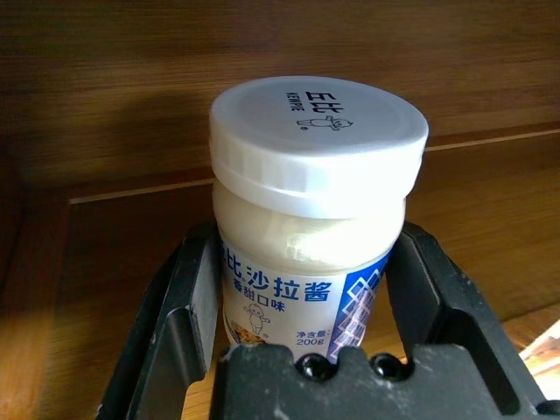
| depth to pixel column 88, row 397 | 10.8 cm |
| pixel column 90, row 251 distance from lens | 15.7 cm |
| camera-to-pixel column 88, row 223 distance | 17.2 cm |
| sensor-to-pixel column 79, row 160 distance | 19.1 cm |
